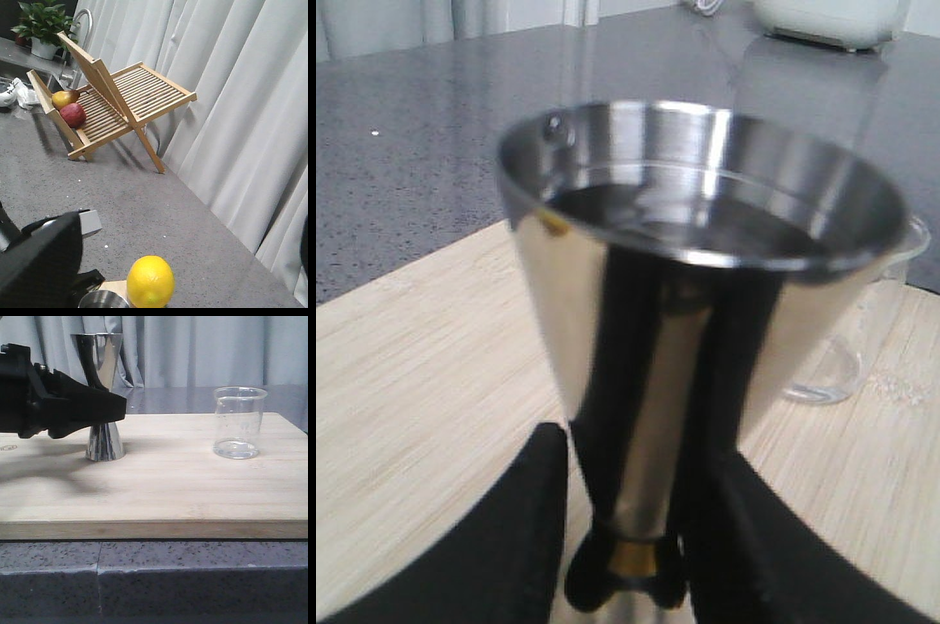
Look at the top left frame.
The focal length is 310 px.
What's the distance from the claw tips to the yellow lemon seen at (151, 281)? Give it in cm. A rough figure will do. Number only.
33
